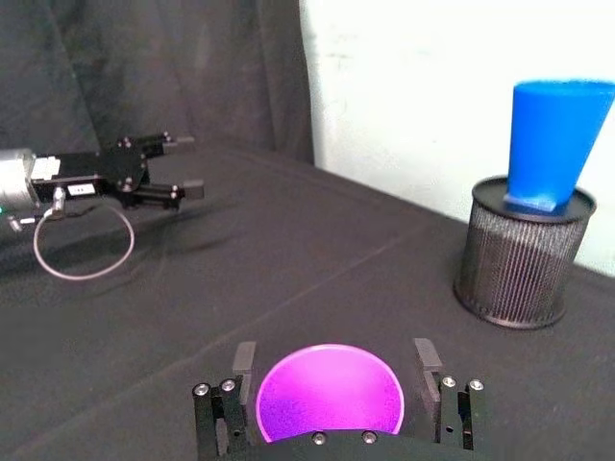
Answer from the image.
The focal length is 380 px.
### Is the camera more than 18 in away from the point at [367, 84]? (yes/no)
yes

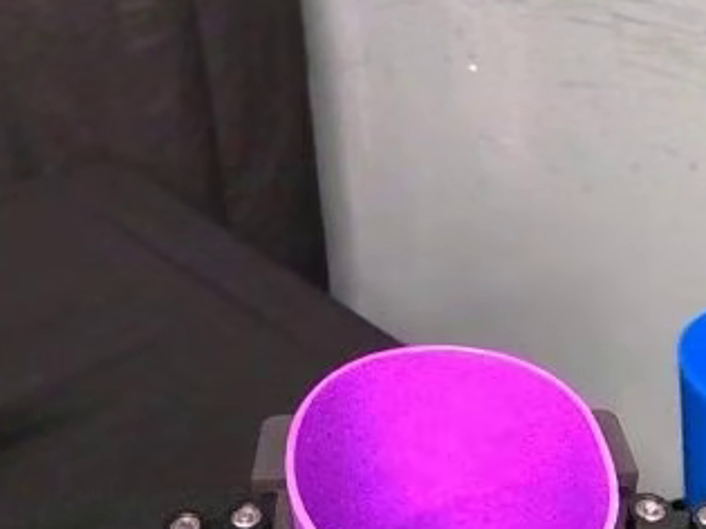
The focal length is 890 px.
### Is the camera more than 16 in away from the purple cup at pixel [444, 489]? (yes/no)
no

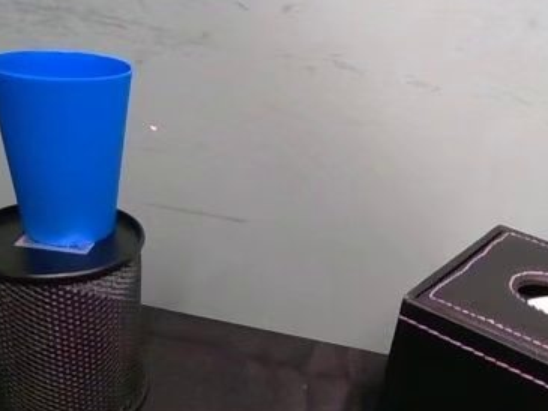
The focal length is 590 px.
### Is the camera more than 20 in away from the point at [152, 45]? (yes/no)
yes

